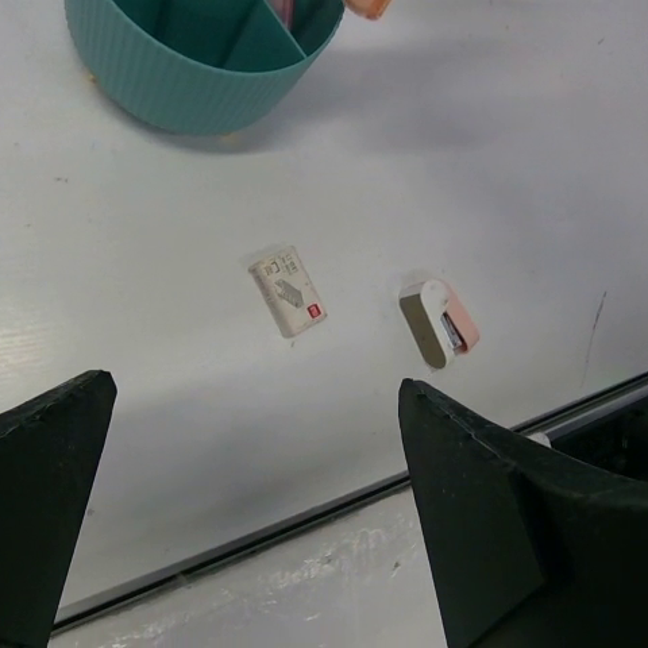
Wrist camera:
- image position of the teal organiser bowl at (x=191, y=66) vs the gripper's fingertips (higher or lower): higher
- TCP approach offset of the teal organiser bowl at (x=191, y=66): 17.8 centimeters
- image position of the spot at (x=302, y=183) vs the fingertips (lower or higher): higher
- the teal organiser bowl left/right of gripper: left
